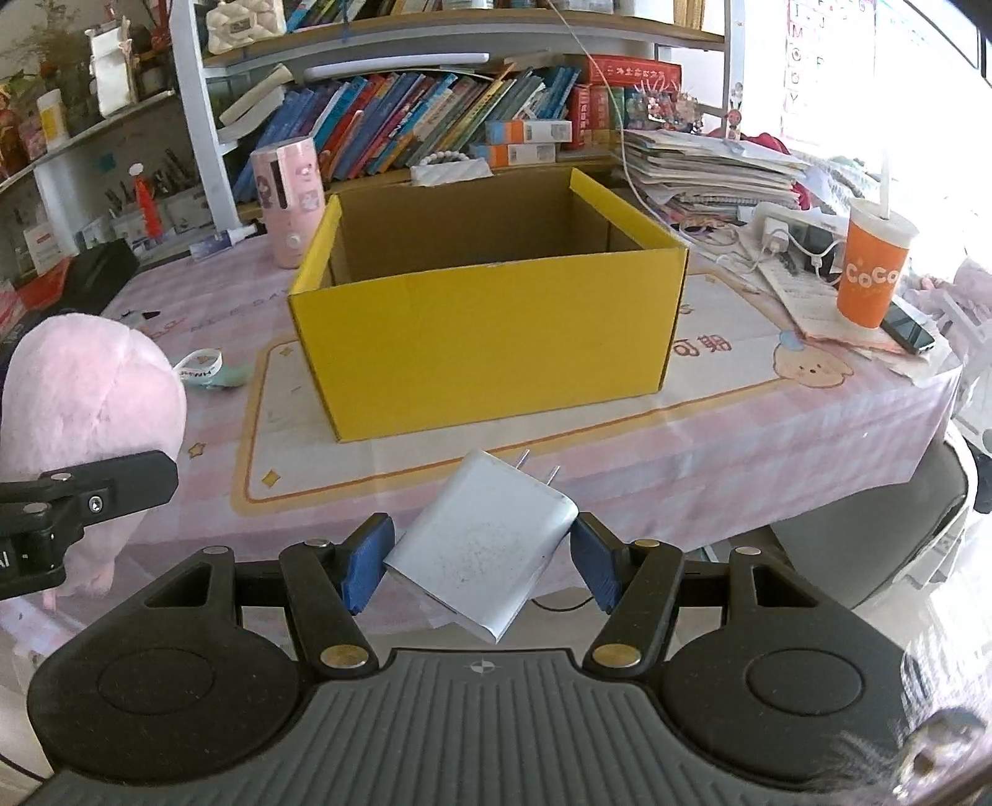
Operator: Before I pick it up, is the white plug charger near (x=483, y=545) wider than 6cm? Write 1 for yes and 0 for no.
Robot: 0
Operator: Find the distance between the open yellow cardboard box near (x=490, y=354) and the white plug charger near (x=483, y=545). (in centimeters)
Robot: Just about 17.3cm.
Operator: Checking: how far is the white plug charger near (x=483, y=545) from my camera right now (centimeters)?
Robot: Approximately 12.2cm.
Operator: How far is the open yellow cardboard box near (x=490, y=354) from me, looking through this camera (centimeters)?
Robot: 28.0cm from the camera.
